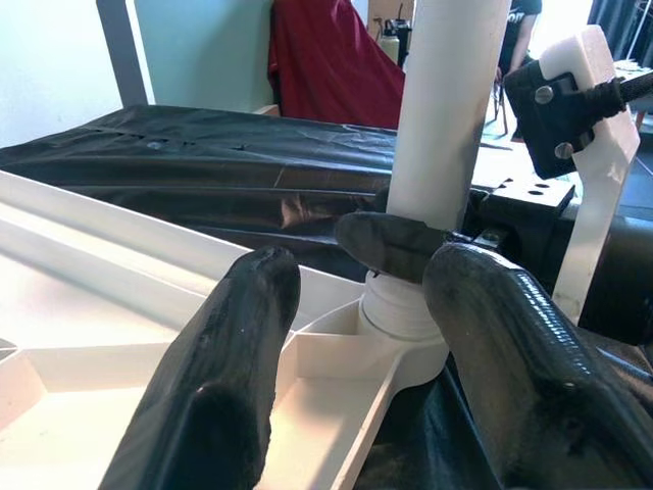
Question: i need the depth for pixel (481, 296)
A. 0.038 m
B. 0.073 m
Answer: B. 0.073 m

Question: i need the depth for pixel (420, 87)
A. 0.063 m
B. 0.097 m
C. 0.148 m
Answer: C. 0.148 m

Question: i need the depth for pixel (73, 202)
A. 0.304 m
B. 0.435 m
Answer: A. 0.304 m

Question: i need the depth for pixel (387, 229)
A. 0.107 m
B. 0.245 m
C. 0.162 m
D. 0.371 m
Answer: C. 0.162 m

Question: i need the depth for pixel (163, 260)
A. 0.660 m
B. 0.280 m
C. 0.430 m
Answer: B. 0.280 m

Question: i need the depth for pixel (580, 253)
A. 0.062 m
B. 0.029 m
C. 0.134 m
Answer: C. 0.134 m

